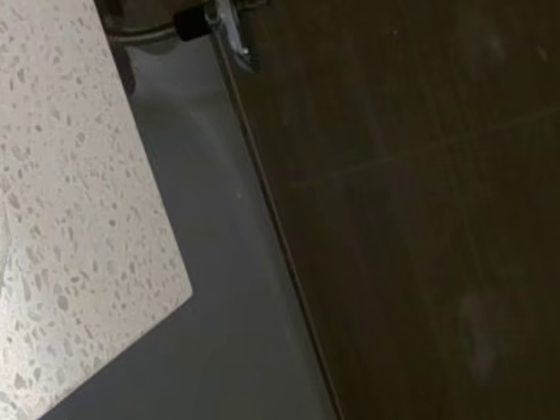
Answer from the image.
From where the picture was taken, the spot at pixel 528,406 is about 118.4 cm away.
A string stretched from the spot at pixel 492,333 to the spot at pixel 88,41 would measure 97.5 cm.
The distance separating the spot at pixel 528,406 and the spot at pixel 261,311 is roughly 40.7 cm.
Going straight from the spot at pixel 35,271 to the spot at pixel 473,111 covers 96.7 cm.
